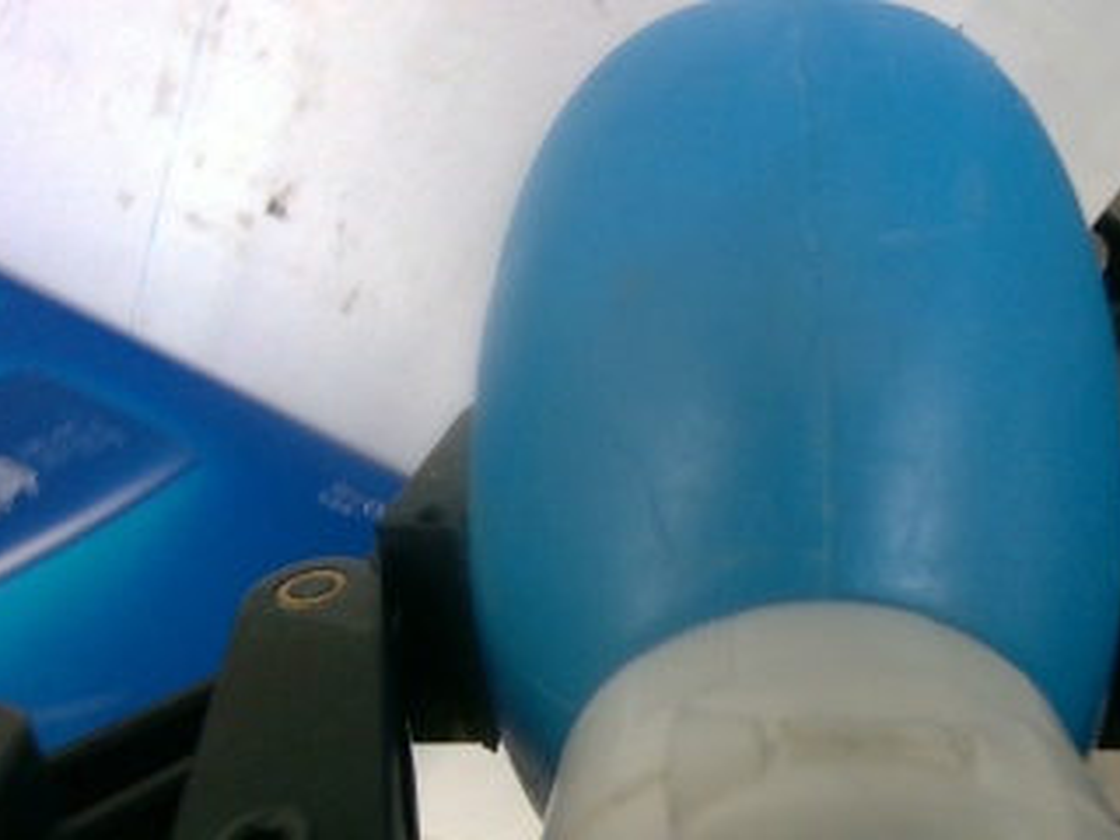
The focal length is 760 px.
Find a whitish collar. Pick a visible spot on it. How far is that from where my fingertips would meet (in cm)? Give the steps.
Where the fingertips would meet: pixel (734, 471), depth ≈ 11.4 cm
Whitish collar: pixel (820, 754), depth ≈ 4.7 cm
Forward = object depth - fingertip depth = 4.7 - 11.4 = -6.7 cm
Right of the fingertips ≈ 0.0 cm
Down from the fingertips ≈ 1.3 cm
Straight-line distance = √(forward² + right² + down²) = √((-6.7)² + 0.0² + 1.3²) = 6.8 cm
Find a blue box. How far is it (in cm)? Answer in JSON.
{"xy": [85, 509], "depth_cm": 23.2}
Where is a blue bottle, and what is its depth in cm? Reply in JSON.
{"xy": [803, 351], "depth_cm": 6.5}
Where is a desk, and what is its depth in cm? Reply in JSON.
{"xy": [278, 176], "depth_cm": 27.5}
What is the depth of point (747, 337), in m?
0.066
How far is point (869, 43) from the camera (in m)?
0.075
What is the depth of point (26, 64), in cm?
26.4
